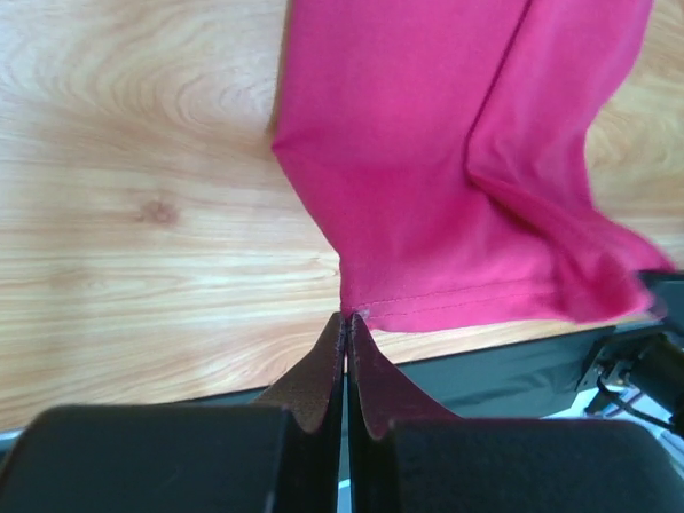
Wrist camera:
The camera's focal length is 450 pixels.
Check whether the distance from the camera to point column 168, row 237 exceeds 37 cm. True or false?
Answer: false
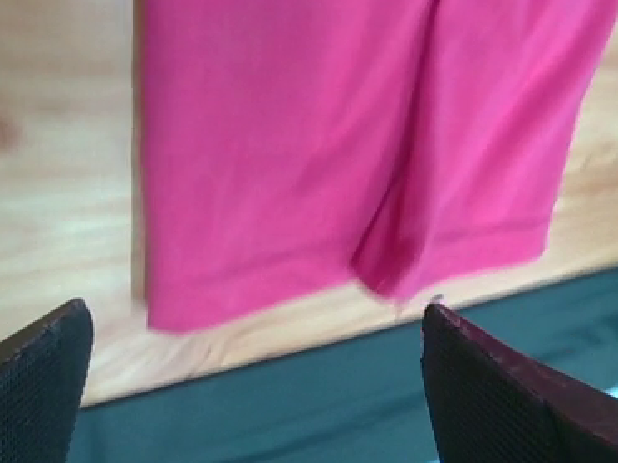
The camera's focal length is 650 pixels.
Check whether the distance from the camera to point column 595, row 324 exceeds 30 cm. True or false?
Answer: true
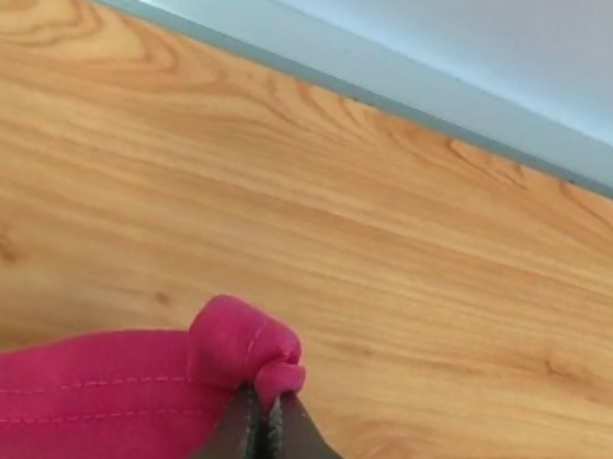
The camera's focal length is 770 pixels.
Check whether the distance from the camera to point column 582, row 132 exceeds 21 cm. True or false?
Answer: true
